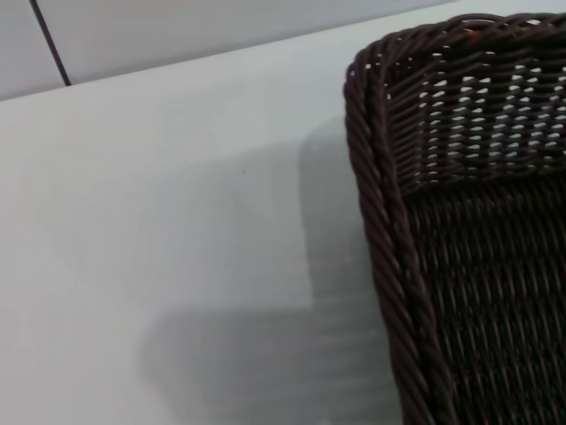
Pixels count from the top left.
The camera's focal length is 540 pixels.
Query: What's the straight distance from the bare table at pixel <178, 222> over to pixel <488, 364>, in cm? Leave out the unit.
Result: 22.2
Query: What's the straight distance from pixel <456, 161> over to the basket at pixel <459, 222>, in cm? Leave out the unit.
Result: 4.3
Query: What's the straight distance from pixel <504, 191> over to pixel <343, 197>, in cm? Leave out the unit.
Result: 11.1
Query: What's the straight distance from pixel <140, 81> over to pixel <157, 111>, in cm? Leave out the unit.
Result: 3.8
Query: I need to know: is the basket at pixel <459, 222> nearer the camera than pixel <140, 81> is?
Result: Yep
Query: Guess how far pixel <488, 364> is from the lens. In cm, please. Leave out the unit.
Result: 31.7
